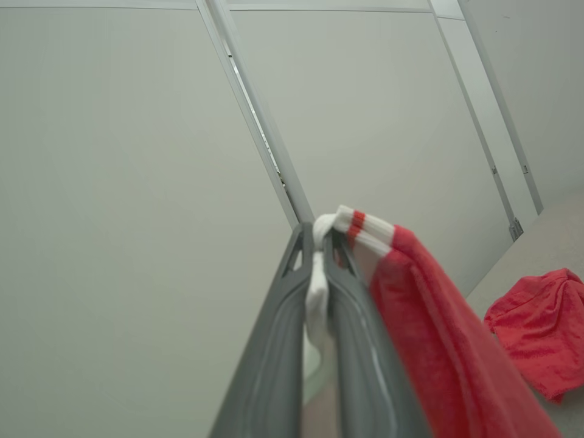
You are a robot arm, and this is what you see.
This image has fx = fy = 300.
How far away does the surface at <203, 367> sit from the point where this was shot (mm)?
about 620 mm
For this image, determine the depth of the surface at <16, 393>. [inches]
about 19.1 in
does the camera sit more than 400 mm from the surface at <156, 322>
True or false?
true
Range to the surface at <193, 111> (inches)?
about 26.5 in
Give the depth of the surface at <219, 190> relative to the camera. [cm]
about 68.2 cm
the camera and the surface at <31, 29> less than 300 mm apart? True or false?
false
